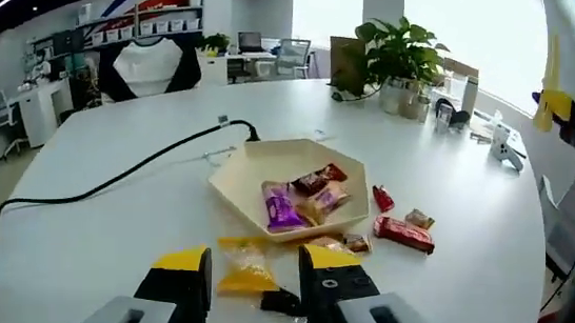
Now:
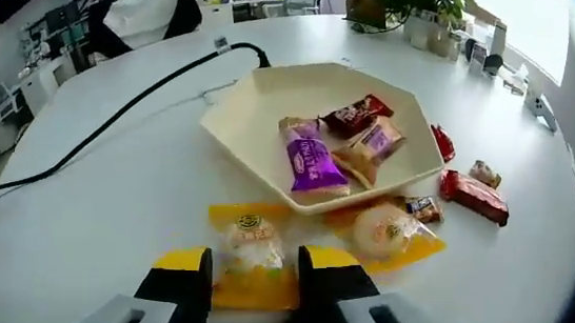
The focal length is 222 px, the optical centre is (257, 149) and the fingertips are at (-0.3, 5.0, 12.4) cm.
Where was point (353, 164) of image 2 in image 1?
[308, 213]
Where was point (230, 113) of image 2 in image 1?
[228, 174]
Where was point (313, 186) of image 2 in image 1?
[281, 225]
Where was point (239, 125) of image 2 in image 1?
[234, 184]
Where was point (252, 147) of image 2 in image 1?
[243, 199]
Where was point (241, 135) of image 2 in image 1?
[236, 190]
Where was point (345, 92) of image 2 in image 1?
[312, 161]
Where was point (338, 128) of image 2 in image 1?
[302, 189]
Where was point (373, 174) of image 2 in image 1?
[322, 219]
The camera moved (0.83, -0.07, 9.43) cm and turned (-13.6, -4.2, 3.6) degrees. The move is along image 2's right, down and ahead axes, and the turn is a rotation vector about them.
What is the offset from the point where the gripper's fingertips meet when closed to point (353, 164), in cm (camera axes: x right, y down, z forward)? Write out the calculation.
Match in image 1: (308, 213)
Lens distortion: too large to triangulate
Depth by eye ≈ 14.8 cm
Right of the camera ≈ 6.9 cm
Down from the camera ≈ 1.1 cm
Offset = (right, down, depth) - fingertips = (6.9, 1.1, 14.8) - (-0.3, 5.0, 12.4) = (7.2, -3.9, 2.4) cm
If I closed now, would that point be between the fingertips? no
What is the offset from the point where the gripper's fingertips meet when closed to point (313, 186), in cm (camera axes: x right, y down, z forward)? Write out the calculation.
Match in image 1: (281, 225)
Lens distortion: too large to triangulate
Depth by eye ≈ 13.8 cm
Right of the camera ≈ 3.6 cm
Down from the camera ≈ 2.4 cm
Offset = (right, down, depth) - fingertips = (3.6, 2.4, 13.8) - (-0.3, 5.0, 12.4) = (3.9, -2.6, 1.4) cm
If I closed now, would that point be between the fingertips? no
